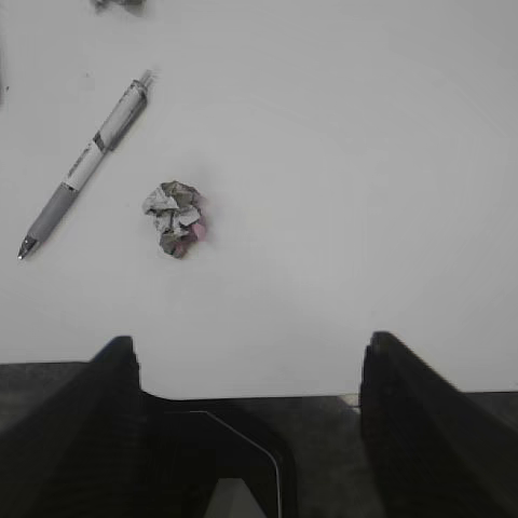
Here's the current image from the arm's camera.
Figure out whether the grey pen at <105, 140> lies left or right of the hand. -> Left
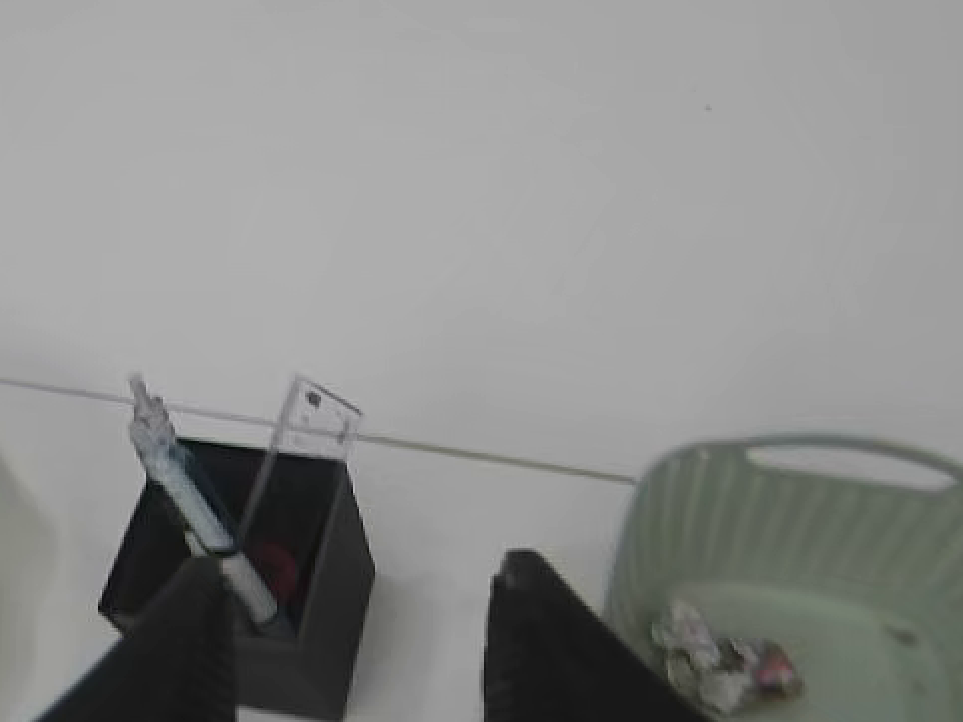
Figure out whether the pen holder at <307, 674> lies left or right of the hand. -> Left
